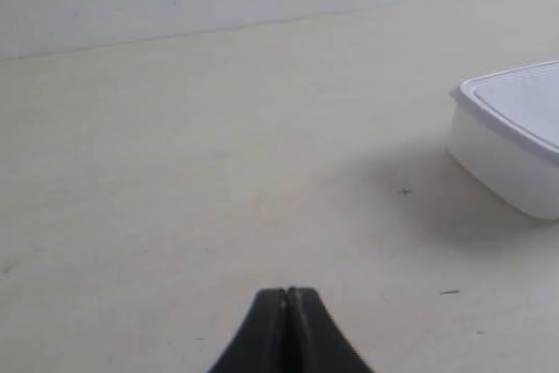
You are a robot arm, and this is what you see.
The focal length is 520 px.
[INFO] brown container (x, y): not in this picture
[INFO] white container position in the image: (x=546, y=133)
